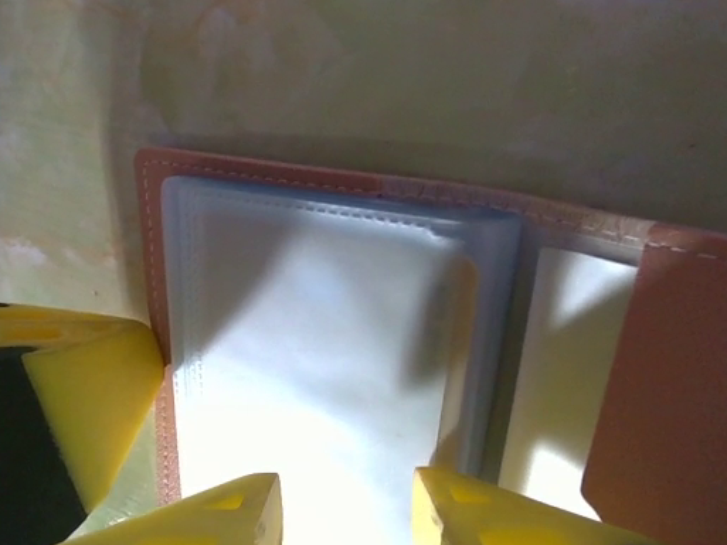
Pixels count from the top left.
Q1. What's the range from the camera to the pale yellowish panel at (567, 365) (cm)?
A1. approximately 9.0 cm

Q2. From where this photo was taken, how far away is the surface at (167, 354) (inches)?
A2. approximately 5.0 in

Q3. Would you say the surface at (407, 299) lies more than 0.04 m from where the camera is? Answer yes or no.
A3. yes

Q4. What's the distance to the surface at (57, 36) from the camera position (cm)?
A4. approximately 12.5 cm

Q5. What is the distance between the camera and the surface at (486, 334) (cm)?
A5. approximately 8.8 cm

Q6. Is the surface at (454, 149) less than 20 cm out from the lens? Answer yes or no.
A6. yes

